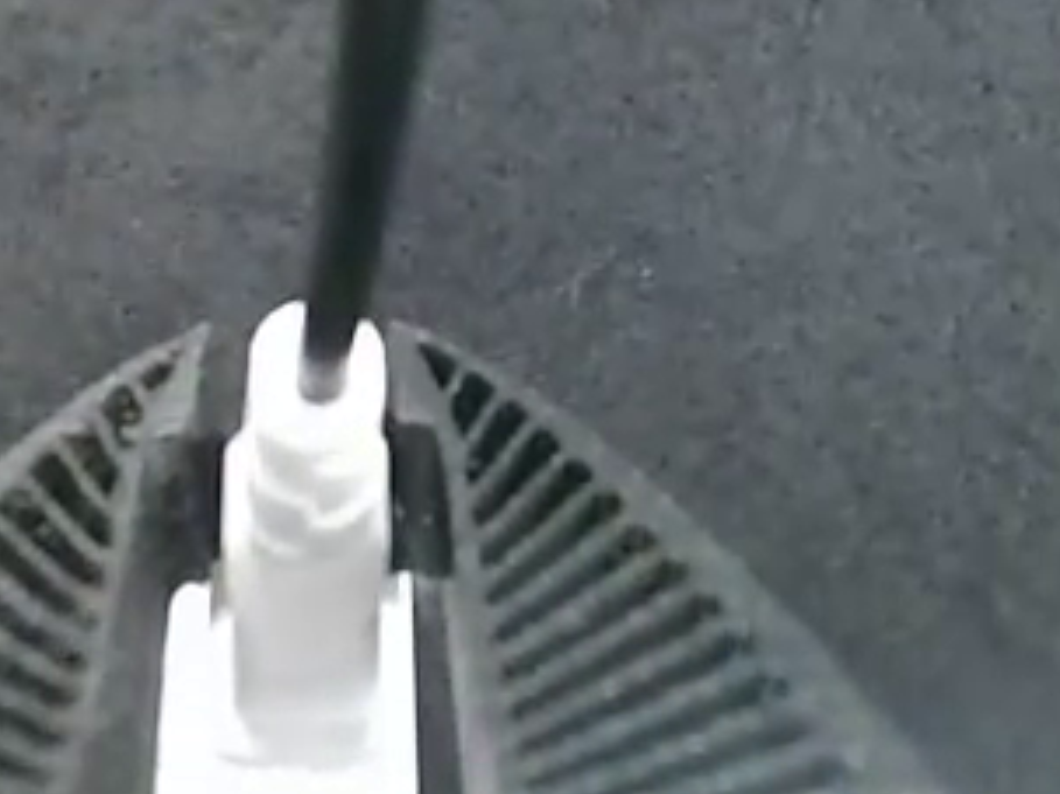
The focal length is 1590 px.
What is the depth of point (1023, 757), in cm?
14.9
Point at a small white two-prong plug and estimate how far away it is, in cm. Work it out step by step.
Location: (299, 592)
Edge pixels: (222, 531), (390, 542)
Size in pixels = sqrt((390 - 222)^2 + (542 - 531)^2) = 168 px
Physical size ≈ 1.2 cm
Depth = focal length * physical size / size in pixels = 1590 * 1.2 / 168 = 11.4 cm
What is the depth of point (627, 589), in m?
0.095
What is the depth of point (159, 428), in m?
0.116
